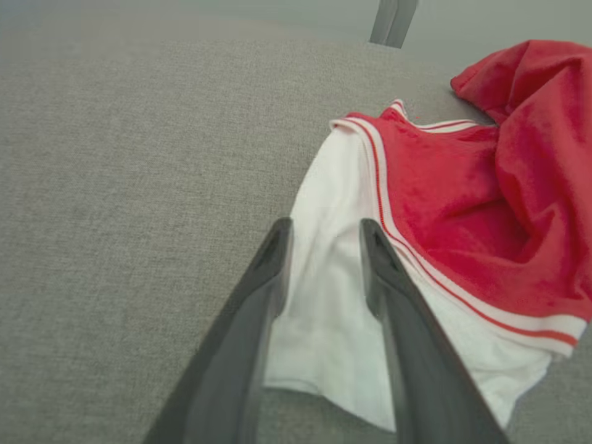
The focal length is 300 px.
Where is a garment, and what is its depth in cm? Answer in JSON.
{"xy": [535, 208], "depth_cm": 14.9}
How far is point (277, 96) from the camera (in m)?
0.238
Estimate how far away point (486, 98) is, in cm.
26.1
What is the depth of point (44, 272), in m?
0.129
